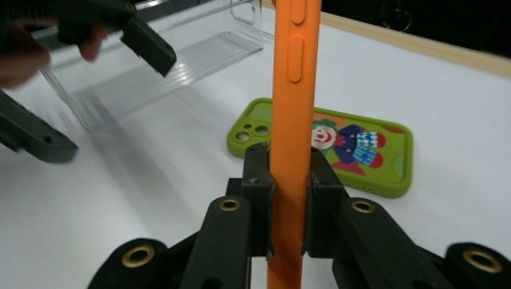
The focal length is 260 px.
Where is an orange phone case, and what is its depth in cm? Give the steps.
Pixel: (292, 108)
Opposite edges: (270, 143), (310, 144)
Apparent span = √((310 − 270)² + (144 − 143)²) = 40 px
True span ≈ 1.1 cm
Distance from the camera = focal length × true span / apparent span = 260 × 1.1 / 40 = 7.2 cm
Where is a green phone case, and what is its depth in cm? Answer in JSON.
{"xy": [354, 147], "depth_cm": 21.3}
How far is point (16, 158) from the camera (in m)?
0.253
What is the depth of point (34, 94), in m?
0.336
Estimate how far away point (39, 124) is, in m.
0.121
